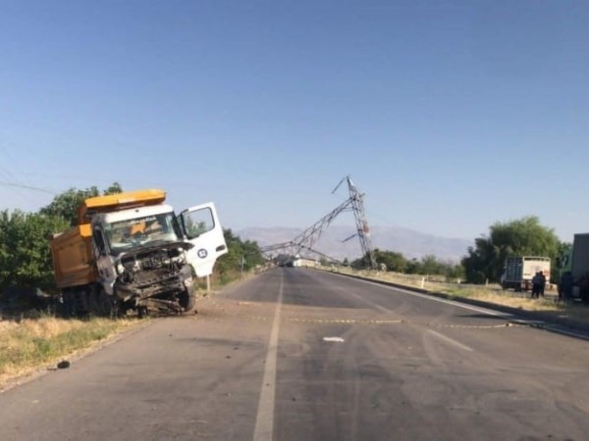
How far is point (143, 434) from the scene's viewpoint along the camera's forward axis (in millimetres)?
6572

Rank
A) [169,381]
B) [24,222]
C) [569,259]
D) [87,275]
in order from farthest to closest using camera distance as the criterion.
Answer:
[569,259], [24,222], [87,275], [169,381]

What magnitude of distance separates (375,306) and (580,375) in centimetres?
1681

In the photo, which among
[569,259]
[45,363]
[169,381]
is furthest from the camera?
[569,259]

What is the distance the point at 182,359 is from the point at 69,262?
12.0m

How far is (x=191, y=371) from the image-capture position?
1025 cm

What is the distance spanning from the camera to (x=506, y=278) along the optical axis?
6011 centimetres

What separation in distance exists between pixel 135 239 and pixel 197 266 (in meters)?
1.86

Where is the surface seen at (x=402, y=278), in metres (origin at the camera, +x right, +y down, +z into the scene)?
(11.40, 6.14, 73.57)

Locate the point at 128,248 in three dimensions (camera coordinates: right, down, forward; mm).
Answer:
(-4374, 737, 18572)

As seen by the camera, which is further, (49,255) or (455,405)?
(49,255)

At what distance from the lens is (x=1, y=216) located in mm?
30651

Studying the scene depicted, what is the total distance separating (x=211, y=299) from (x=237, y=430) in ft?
74.4

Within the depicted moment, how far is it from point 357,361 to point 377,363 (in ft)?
1.18

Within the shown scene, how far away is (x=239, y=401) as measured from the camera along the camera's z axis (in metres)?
8.13

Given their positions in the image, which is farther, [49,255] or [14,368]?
[49,255]

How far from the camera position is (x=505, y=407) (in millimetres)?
7925

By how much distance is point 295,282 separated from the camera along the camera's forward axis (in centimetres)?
5414

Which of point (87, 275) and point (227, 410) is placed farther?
point (87, 275)

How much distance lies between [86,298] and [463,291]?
2259 centimetres

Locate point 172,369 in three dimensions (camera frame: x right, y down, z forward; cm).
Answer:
(-180, 221, 1042)

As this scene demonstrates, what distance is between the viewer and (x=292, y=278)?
6590 centimetres

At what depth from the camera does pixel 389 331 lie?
1670 centimetres
